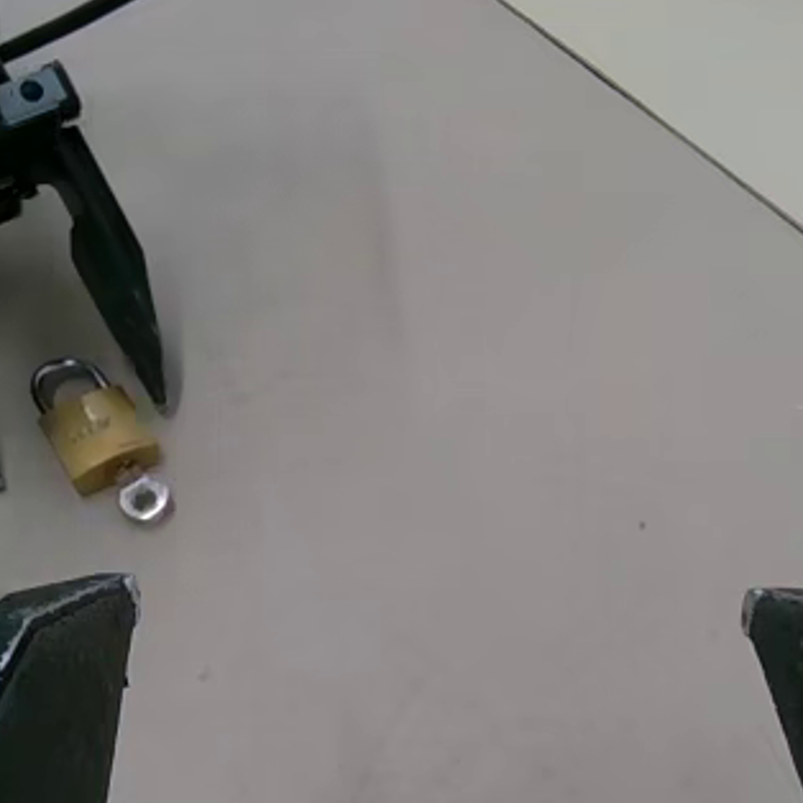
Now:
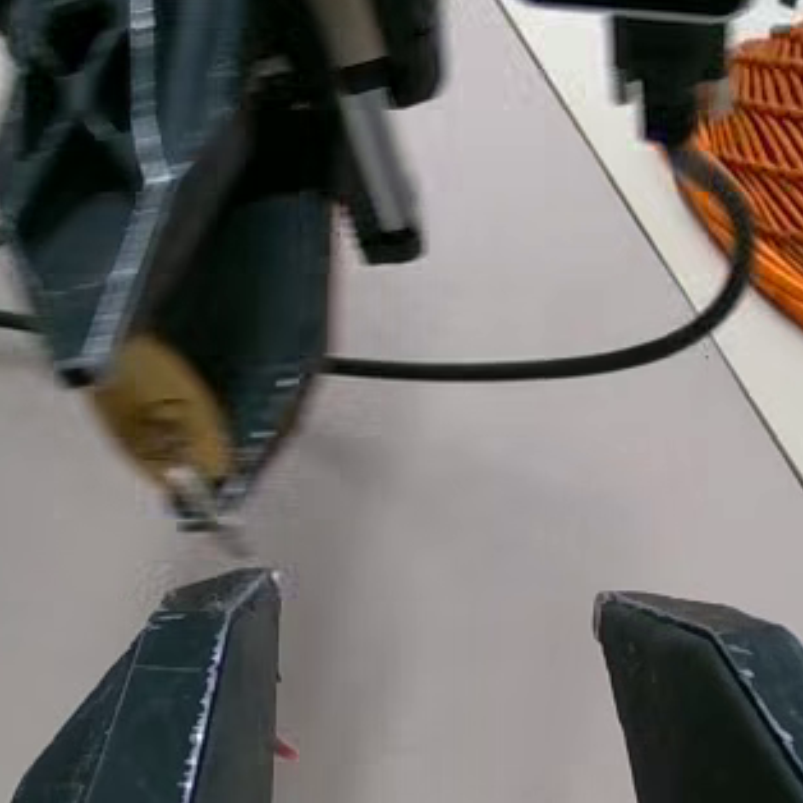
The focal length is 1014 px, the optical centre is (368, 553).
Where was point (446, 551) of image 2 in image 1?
[210, 218]
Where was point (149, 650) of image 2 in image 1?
on the gripper
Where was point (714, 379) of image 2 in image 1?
out of view
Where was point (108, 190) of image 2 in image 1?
moved
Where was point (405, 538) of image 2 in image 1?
[167, 221]
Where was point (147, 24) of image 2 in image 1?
out of view
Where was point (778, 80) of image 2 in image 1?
out of view
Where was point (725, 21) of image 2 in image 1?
out of view
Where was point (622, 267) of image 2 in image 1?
out of view
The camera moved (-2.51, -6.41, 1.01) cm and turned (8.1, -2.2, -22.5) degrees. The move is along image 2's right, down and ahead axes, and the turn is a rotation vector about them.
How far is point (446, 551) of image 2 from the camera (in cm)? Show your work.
Match in image 1: (210, 218)
Lens distortion: small
With the camera's turn undone = (210, 218) rotated by (-8.1, 2.2, 22.5) degrees = (361, 343)
Parallax in y = 343 - 551 = -208 px
Pixels from centre = 343 - 553 = -210 px
Depth = (focal length * move down - pixels from centre * move ahead) / parallax = (1014 * (-6.41) - (-210) * 1.01) / (-208) = (-6499.74 - (-212.1)) / (-208) = -6287.64 / (-208) = 30.2 cm
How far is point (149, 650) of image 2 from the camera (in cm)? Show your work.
Match in image 1: it moves with the camera, so can't triangulate
Estimated depth ≈ 7.9 cm
